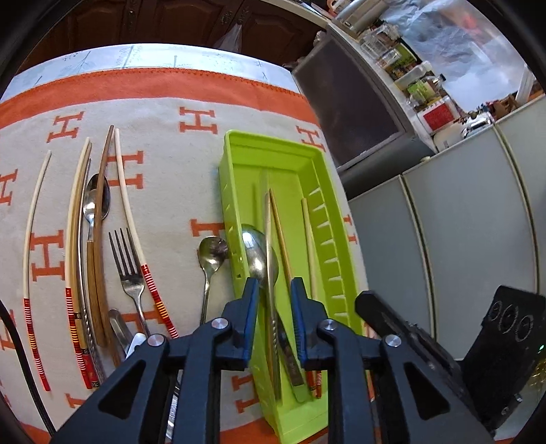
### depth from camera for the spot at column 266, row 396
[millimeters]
140 millimeters

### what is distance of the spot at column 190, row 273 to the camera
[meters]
0.170 meters

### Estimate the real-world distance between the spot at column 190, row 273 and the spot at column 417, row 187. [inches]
22.1 inches

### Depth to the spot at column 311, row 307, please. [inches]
3.6 inches

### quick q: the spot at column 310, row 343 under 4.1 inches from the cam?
yes

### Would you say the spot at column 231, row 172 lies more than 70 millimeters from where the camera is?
yes

